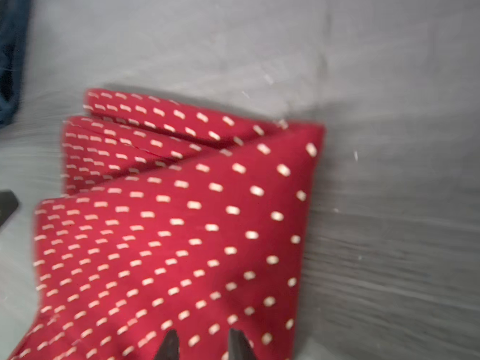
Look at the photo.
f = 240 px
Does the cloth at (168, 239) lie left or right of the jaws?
Left
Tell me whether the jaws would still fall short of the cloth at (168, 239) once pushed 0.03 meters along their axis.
Yes
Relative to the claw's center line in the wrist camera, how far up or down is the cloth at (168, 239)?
Up by 0.006 meters
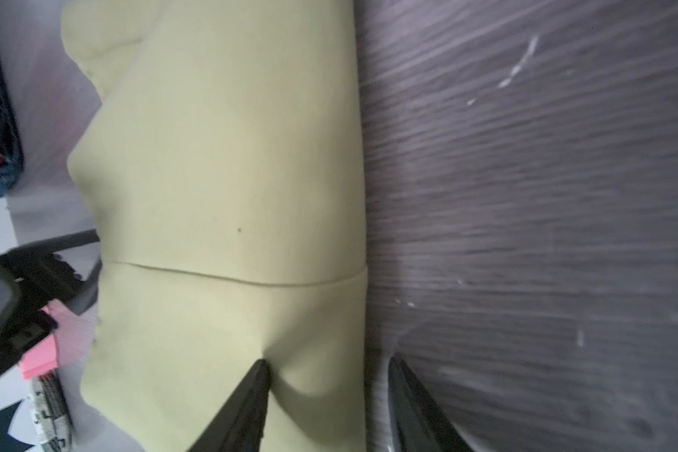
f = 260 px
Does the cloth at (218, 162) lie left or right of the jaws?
Left
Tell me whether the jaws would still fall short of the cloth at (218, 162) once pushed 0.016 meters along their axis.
Yes
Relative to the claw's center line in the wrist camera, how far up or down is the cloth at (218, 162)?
Up by 0.066 meters
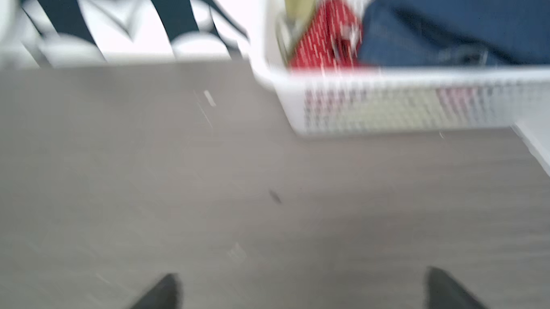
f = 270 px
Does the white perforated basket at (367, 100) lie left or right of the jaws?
Right
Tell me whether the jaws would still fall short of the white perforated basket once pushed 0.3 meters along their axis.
No
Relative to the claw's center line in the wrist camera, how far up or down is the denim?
Up by 0.066 meters
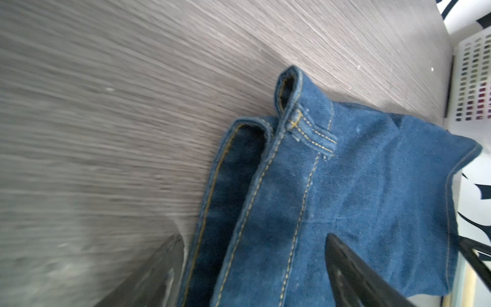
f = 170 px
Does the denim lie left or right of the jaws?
Right
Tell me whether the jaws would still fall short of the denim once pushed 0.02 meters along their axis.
Yes
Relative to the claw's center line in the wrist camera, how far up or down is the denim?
Up by 0.013 meters
